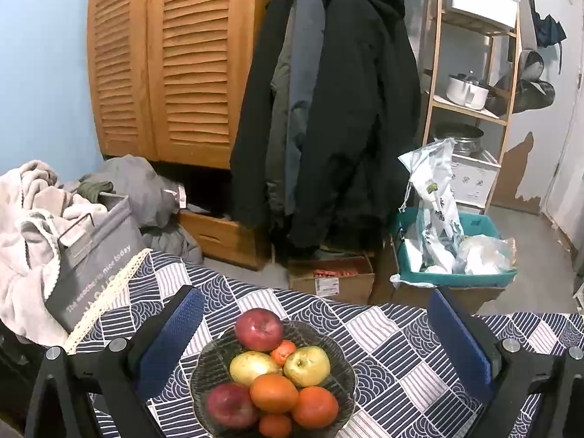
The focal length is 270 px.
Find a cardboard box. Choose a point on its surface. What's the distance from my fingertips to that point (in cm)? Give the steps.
Where the fingertips would meet: pixel (313, 278), depth ~ 13.1 cm
Cardboard box: pixel (348, 288), depth ~ 85.0 cm
Ahead = object depth - fingertip depth = 85.0 - 13.1 = 71.9 cm
Right of the fingertips ~ 11.4 cm
Down from the fingertips ~ 22.6 cm
Distance = sqrt(ahead**2 + right**2 + down**2) = sqrt(71.9**2 + 11.4**2 + 22.6**2) = 76.2 cm
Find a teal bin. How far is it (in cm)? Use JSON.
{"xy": [475, 224], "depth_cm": 80.3}
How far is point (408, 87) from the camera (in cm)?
70.4
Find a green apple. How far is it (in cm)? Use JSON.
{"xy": [306, 367], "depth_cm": 32.8}
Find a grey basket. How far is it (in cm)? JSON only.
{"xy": [103, 250], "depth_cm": 45.9}
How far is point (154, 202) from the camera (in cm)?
75.2
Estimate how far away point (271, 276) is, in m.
1.021
